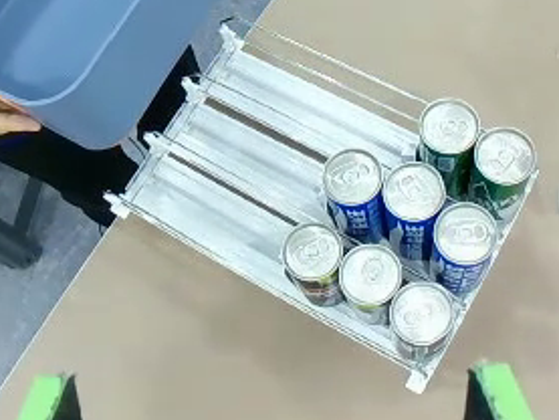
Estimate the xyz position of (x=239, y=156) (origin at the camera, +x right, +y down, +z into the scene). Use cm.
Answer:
(-4.3, -5.7, 77.4)

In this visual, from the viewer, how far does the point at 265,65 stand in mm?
802

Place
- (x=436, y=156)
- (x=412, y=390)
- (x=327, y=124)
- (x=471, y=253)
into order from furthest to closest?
1. (x=327, y=124)
2. (x=412, y=390)
3. (x=436, y=156)
4. (x=471, y=253)

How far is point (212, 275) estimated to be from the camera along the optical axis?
2.439ft

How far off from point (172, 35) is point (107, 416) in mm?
405

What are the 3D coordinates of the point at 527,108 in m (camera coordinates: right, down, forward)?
(0.265, -0.106, 0.738)

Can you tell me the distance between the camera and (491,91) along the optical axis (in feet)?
2.461

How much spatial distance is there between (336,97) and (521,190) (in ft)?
0.835

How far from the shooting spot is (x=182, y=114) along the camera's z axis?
0.798m

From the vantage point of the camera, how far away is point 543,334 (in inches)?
26.29

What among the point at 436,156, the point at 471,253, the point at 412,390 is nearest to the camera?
the point at 471,253

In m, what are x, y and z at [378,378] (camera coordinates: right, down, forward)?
(0.095, 0.163, 0.684)

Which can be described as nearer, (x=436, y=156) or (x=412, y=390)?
(x=436, y=156)

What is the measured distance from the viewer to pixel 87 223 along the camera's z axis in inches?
70.57

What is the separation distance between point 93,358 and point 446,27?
52.8 centimetres

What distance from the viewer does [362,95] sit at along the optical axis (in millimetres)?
773

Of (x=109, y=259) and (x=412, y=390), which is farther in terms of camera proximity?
(x=109, y=259)

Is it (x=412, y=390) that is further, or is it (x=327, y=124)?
(x=327, y=124)

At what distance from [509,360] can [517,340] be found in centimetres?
2.1

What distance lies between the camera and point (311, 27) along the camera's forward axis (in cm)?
81.1

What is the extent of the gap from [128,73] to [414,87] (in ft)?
1.220

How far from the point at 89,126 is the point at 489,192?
0.334 m

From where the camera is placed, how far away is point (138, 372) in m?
0.725
